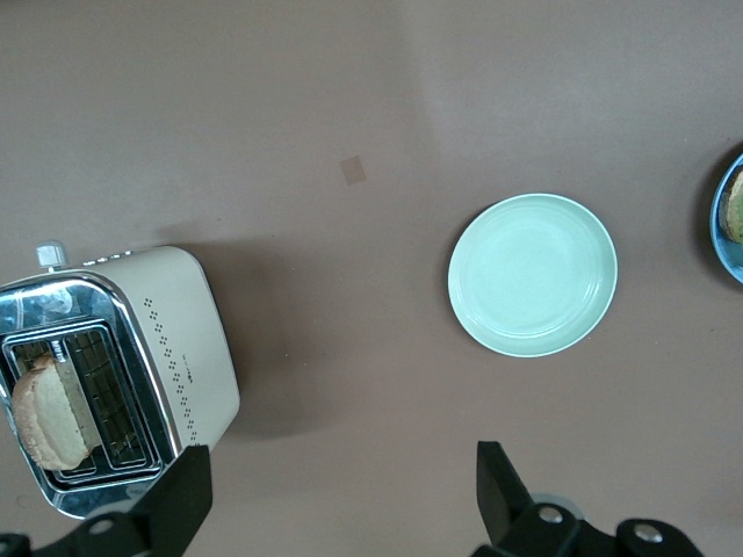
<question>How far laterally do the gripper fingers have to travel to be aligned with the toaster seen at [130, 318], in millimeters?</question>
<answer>Maybe 209 mm left.</answer>
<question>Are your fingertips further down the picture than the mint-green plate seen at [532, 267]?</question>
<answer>Yes.</answer>
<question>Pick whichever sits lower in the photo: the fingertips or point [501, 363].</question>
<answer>The fingertips are lower in the photo.</answer>
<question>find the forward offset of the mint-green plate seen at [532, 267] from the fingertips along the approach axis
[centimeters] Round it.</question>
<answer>About 39 cm.</answer>
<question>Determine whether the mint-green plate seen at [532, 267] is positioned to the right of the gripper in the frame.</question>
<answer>Yes</answer>
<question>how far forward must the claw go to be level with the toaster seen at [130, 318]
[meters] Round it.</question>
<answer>The toaster seen at [130, 318] is 0.24 m ahead.</answer>
